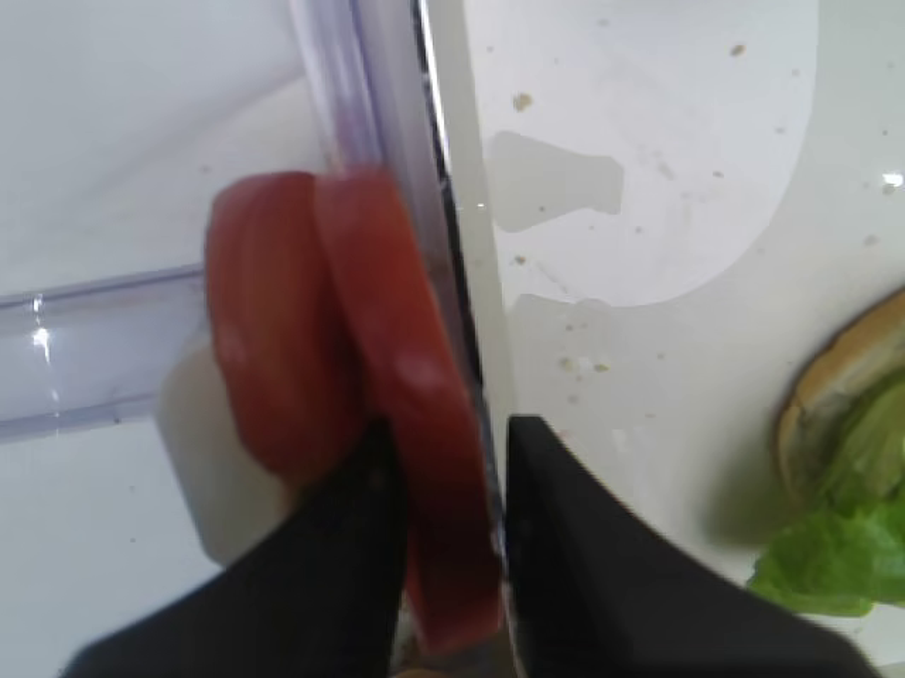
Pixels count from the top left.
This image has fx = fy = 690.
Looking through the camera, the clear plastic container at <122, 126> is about 0.142 metres away.
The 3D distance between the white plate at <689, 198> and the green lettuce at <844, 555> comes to 0.083 metres.
